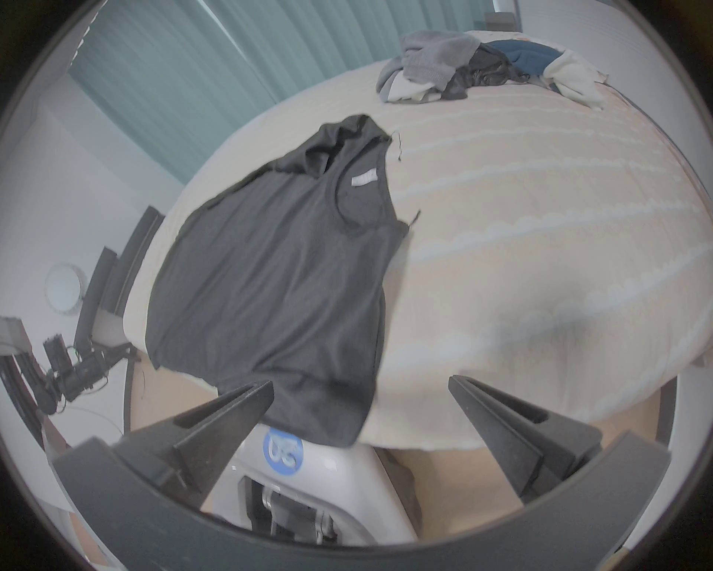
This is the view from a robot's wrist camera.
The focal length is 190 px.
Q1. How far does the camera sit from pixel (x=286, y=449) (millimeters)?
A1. The range from the camera to pixel (x=286, y=449) is 269 millimeters.

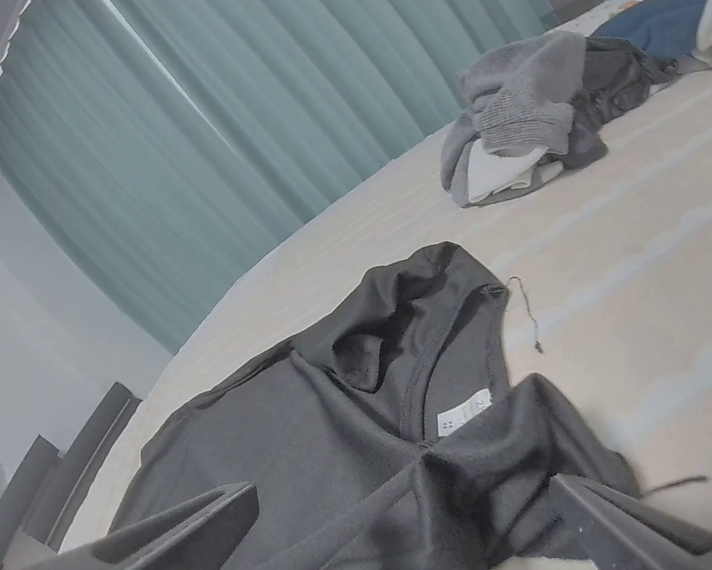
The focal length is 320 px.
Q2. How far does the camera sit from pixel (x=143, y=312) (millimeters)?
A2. The range from the camera to pixel (x=143, y=312) is 2297 millimeters.

